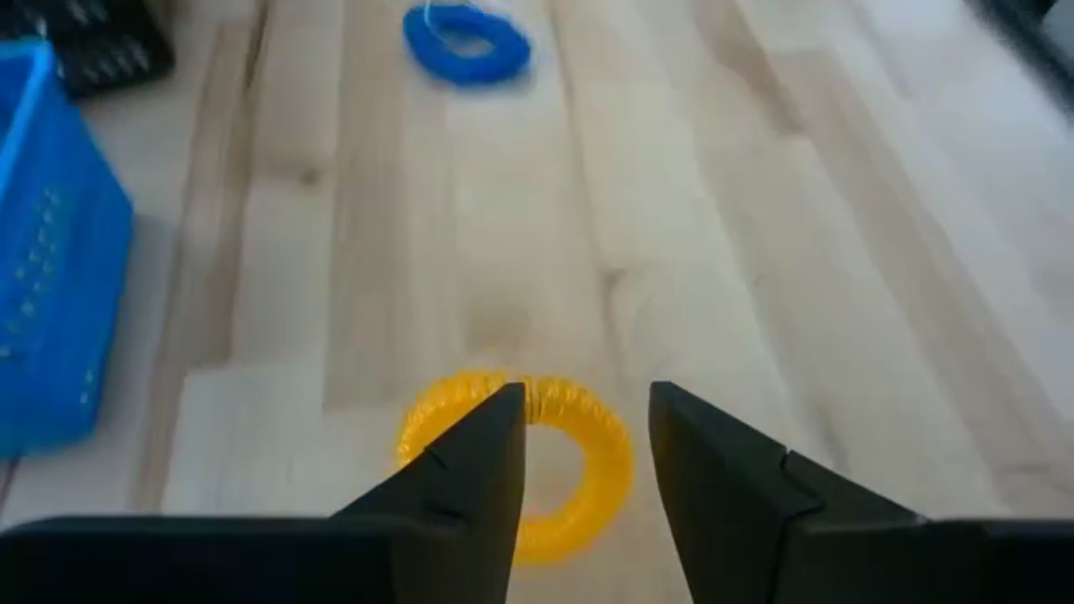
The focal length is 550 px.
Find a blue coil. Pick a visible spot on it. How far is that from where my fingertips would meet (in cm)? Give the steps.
Where the fingertips would meet: pixel (592, 402), depth ≈ 11.0 cm
Blue coil: pixel (467, 41), depth ≈ 23.0 cm
Ahead = object depth - fingertip depth = 23.0 - 11.0 = 12.0 cm
Right of the fingertips ≈ -4.2 cm
Down from the fingertips ≈ -13.2 cm
Straight-line distance = √(ahead² + right² + down²) = √(12.0² + (-4.2)² + (-13.2)²) = 18.3 cm
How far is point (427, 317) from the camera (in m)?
0.171
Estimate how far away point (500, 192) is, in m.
0.194
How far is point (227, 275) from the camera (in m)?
0.183
